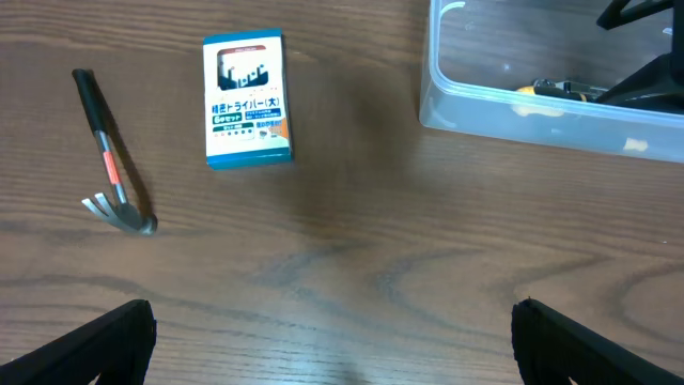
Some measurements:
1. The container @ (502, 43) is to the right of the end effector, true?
Yes
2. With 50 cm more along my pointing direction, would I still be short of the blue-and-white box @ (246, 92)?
No
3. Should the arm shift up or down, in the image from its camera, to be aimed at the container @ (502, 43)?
up
